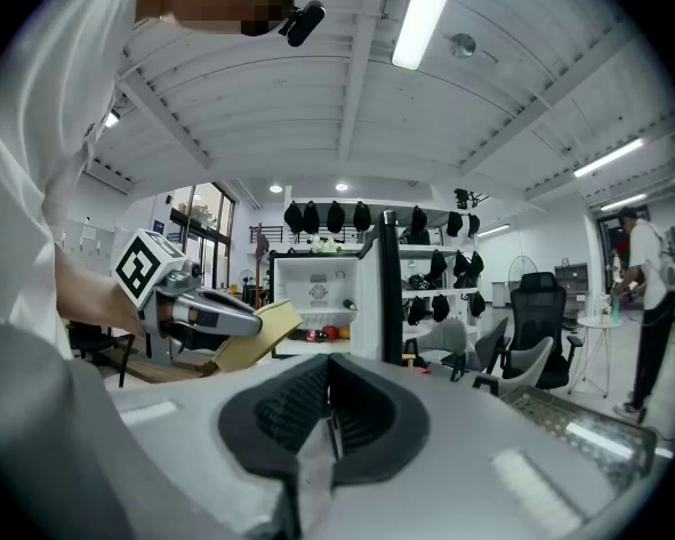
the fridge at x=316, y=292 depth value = 0.9 m
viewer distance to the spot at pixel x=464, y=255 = 1.6 m
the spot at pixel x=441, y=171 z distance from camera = 2.4 m
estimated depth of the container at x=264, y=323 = 0.2 m
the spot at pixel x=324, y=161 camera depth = 2.2 m
